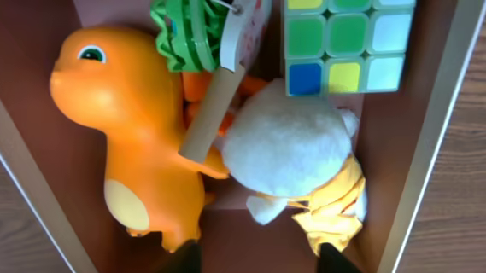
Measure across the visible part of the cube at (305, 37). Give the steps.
Real size ≈ 1.8 cm
Edges: (286, 37), (324, 37)
Apparent size = 324 − 286 = 38 px
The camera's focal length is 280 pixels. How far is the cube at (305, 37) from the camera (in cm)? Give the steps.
Depth = focal length × real size / apparent size = 280 × 1.8 / 38 = 13.3 cm
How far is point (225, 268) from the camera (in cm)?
20.9
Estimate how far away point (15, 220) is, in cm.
27.4
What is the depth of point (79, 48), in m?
0.131
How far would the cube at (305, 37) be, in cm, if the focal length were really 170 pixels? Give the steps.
Depth = focal length × real size / apparent size = 170 × 1.8 / 38 = 8.1 cm
